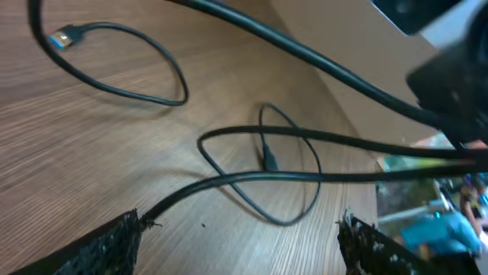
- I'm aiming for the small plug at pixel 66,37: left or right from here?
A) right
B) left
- B)
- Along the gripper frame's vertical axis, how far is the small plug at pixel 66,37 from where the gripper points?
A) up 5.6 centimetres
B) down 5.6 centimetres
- A)
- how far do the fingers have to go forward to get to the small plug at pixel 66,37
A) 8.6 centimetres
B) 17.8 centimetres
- B)
